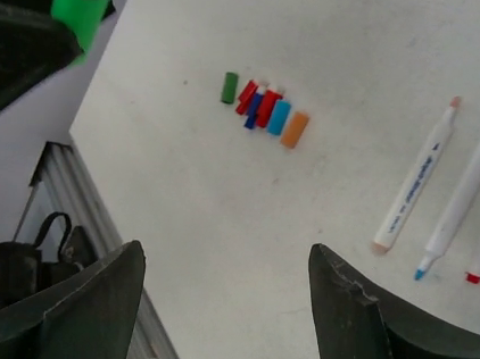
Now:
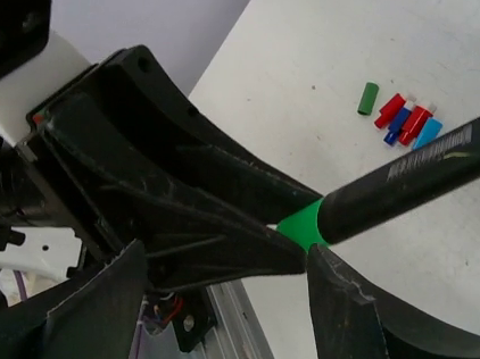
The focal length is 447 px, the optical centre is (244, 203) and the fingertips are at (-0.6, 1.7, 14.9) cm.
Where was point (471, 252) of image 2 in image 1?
[322, 221]
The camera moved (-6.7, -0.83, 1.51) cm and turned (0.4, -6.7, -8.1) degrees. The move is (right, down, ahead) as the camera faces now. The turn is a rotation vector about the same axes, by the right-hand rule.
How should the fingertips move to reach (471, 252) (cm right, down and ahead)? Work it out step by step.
In image 1: (322, 221)
Lens distortion: small
With the camera's turn undone = (322, 221) rotated by (-0.4, 6.7, 8.1) degrees = (373, 240)
Parallax in x = 373 - 471 = -98 px
Pixels from centre = 373 - 244 = 129 px
Depth = (focal length * move right - pixels from centre * move ahead) / parallax = (447 * (-6.7) - 129 * 1.51) / (-98) = (-2994.9 - 194.79) / (-98) = -3189.69 / (-98) = 32.5 cm
Right of the camera ~ 16.7 cm
Down from the camera ~ 3.6 cm
Offset = (right, down, depth) - fingertips = (16.7, 3.6, 32.5) - (-0.6, 1.7, 14.9) = (17.3, 1.9, 17.6) cm
Is that point where the fingertips would close? no
